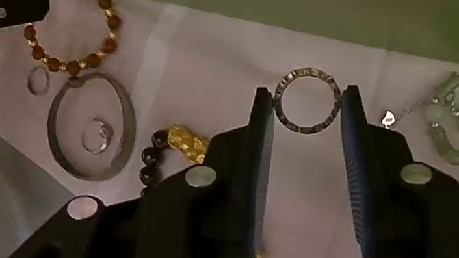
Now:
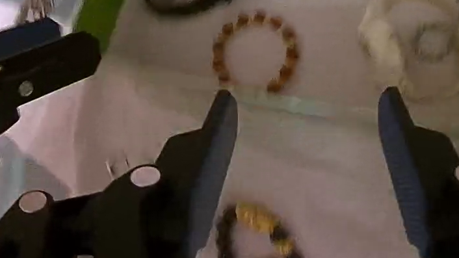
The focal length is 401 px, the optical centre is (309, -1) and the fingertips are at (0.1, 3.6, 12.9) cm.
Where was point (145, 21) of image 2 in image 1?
out of view
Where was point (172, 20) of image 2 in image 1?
out of view
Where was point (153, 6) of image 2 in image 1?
out of view
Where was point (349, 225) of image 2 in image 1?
[310, 161]
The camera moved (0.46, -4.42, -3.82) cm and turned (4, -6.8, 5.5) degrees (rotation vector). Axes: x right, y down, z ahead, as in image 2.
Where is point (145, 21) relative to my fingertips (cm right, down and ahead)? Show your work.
In image 1: out of view, so can't triangulate
Depth by eye ≈ 27.9 cm
Right of the camera ≈ -12.1 cm
Down from the camera ≈ 1.6 cm
Offset = (right, down, depth) − fingertips = (-12.1, 1.6, 27.9) − (0.1, 3.6, 12.9) = (-12.2, -2.0, 15.0) cm
Between the fingers? no
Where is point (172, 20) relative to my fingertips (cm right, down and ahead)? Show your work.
In image 1: out of view, so can't triangulate
Depth by eye ≈ 28.2 cm
Right of the camera ≈ -10.0 cm
Down from the camera ≈ 1.6 cm
Offset = (right, down, depth) − fingertips = (-10.0, 1.6, 28.2) − (0.1, 3.6, 12.9) = (-10.1, -2.0, 15.3) cm
Between the fingers? no
